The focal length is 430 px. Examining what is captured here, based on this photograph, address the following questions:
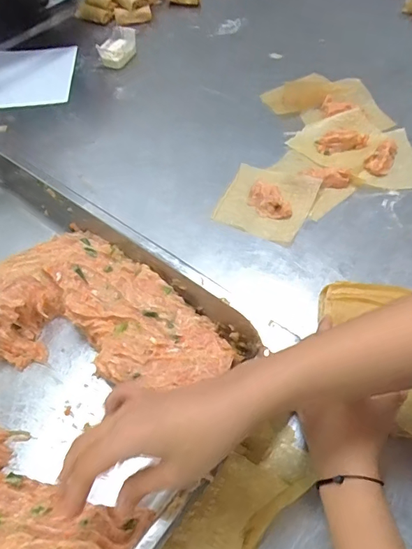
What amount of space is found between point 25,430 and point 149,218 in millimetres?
295

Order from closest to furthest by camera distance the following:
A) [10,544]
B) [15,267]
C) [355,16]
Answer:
[10,544] < [15,267] < [355,16]

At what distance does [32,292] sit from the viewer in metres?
0.460

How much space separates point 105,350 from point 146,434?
0.175m

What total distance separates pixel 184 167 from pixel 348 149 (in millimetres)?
243

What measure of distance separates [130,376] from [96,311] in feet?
0.264

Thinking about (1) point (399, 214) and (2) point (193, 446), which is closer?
(2) point (193, 446)

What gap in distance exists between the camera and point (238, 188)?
587 millimetres

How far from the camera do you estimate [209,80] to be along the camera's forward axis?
745mm

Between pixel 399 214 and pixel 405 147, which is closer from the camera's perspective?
pixel 399 214

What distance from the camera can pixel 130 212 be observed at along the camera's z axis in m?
0.580

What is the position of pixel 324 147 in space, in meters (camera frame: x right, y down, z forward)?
(0.172, -0.185, 0.617)

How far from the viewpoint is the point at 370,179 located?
0.581 m

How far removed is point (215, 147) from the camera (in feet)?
2.162

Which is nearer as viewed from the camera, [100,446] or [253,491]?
[100,446]

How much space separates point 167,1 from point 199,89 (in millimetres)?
306

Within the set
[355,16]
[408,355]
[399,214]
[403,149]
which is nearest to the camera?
[408,355]

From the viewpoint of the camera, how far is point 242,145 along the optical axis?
2.124 feet

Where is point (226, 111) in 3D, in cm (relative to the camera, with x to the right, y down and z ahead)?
(3.4, -27.0, 70.6)

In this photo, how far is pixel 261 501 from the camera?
34.8cm

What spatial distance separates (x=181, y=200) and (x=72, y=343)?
0.816 ft

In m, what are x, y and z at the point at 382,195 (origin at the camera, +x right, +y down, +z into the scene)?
(0.236, -0.106, 0.568)

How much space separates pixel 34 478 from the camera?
0.387 metres
